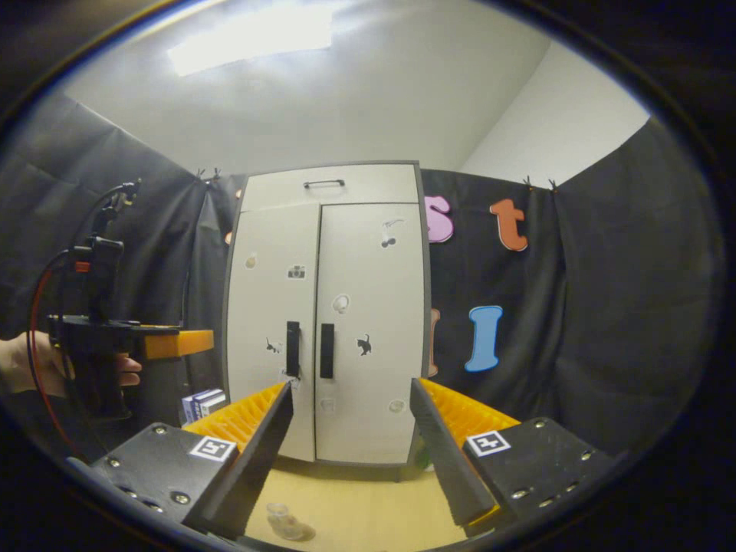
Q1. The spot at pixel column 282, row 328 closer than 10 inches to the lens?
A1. no

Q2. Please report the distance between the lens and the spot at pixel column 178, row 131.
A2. around 57.6 inches

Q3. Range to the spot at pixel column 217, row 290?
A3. around 36.0 inches

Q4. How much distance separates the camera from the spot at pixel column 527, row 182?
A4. around 43.6 inches

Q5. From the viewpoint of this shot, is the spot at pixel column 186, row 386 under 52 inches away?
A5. yes

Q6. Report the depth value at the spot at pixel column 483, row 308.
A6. around 36.8 inches

